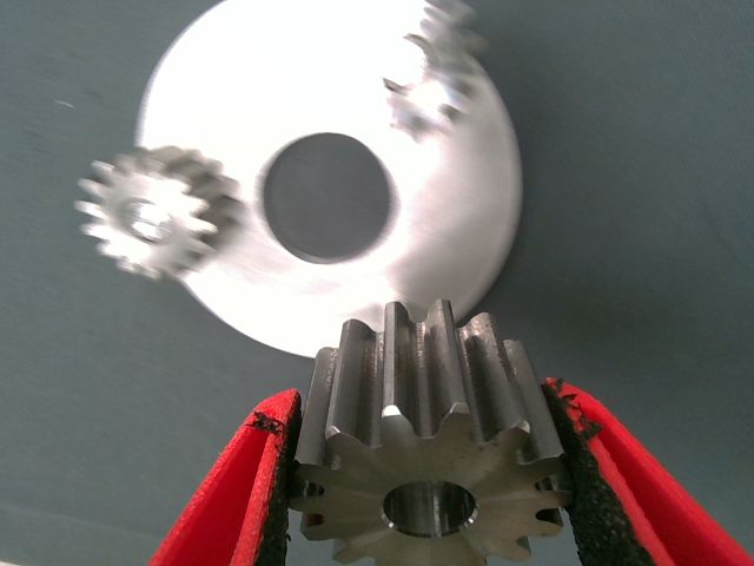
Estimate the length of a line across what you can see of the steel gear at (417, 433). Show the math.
Real size: about 4.4 cm
Opposite edges: (301, 433), (556, 433)
Size in pixels = 556 - 301 = 255 px
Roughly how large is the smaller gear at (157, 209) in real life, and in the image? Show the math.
Real size: about 3.9 cm
Opposite edges: (149, 150), (166, 273)
Size in pixels = sqrt((166 - 149)^2 + (273 - 150)^2) = 124 px
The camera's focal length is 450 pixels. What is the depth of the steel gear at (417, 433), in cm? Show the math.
Distance from the camera = focal length * real size / size in pixels = 450 * 4.4 / 255 = 7.8 cm
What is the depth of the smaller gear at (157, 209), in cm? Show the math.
Distance from the camera = focal length * real size / size in pixels = 450 * 3.9 / 124 = 14.2 cm
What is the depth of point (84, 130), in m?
0.16
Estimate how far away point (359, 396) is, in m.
0.08
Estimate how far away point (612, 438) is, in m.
0.07
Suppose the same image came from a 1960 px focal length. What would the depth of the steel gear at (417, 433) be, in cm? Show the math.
Distance from the camera = focal length * real size / size in pixels = 1960 * 4.4 / 255 = 33.8 cm
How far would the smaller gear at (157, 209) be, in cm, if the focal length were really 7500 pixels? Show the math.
Distance from the camera = focal length * real size / size in pixels = 7500 * 3.9 / 124 = 235.9 cm
